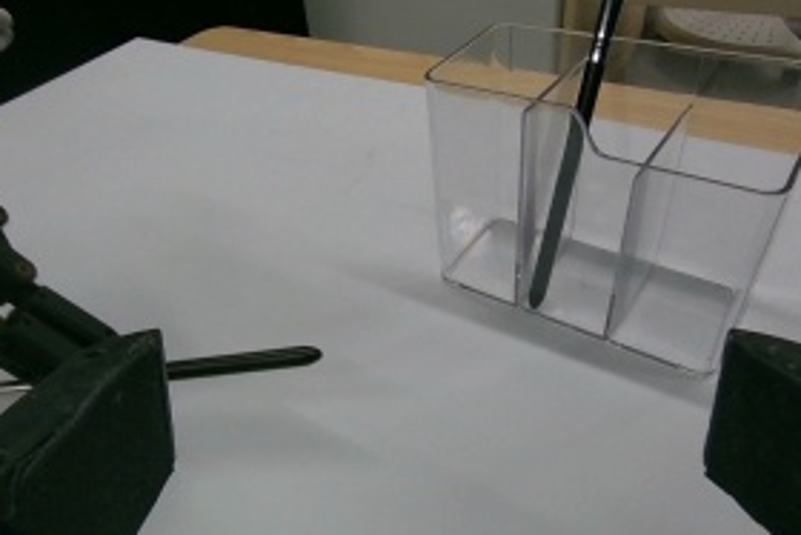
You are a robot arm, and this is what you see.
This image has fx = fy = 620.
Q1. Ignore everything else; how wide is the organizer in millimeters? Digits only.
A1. 125

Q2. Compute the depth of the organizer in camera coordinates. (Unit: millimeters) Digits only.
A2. 241

